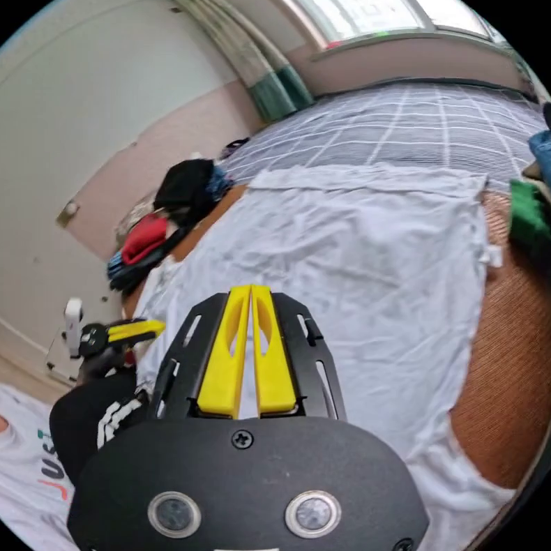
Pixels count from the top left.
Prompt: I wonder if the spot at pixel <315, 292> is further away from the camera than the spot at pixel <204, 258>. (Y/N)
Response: N.

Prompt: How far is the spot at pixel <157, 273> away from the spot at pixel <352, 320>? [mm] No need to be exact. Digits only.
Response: 761

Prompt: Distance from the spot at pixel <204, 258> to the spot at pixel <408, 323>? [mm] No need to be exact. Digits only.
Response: 589

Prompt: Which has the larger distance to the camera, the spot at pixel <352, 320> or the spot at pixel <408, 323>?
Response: spot at pixel <352, 320>

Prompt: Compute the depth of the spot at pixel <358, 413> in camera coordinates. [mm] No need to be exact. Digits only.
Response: 212

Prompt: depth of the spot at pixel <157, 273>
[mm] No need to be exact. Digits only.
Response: 736

